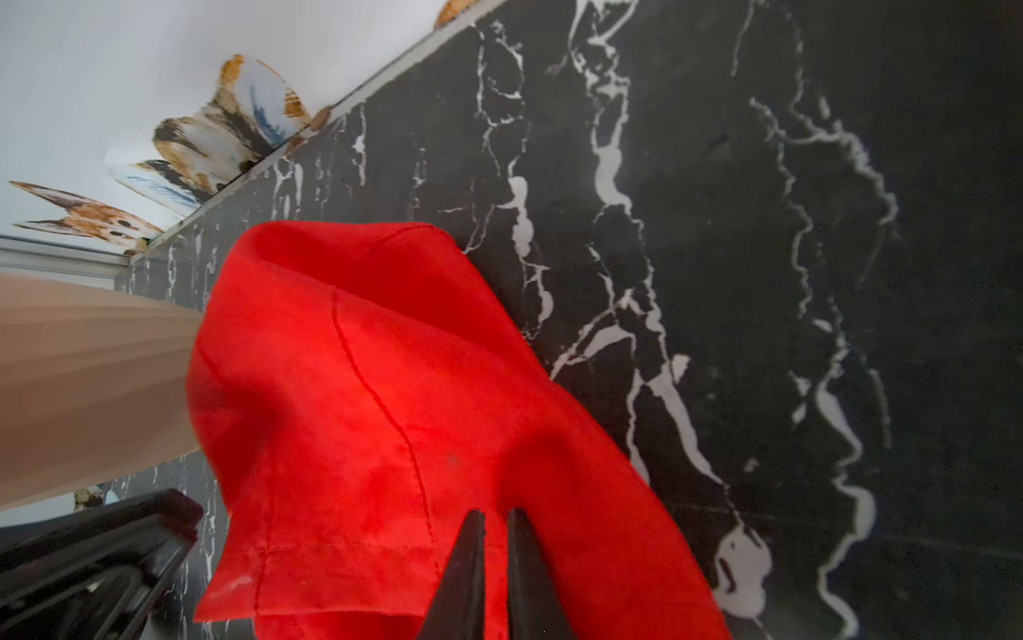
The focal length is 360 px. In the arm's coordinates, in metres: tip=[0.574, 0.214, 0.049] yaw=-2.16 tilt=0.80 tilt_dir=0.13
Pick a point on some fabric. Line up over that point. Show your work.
Fabric: at (94, 348)
Spot straight below the gripper: (501, 527)
Gap right in the picture: about -0.257 m
Gap up in the picture: about 0.048 m
Picture right, in the arm's axes = (cos(yaw), sin(yaw)) = (cos(-2.16), sin(-2.16)) = (-0.556, -0.831)
Picture up, in the arm's axes = (-sin(yaw), cos(yaw)) = (0.831, -0.556)
Move = gap right * picture right + gap up * picture up = -0.257 * (-0.556, -0.831) + 0.048 * (0.831, -0.556) = (0.183, 0.187) m
Target = tip + move = (0.574, 0.214) + (0.183, 0.187) = (0.757, 0.401) m
Distance to move = sqrt(0.183^2 + 0.187^2) = 0.262 m
Lined up before the move (within 0.02 m)? 0.262 >= 0.02, so no
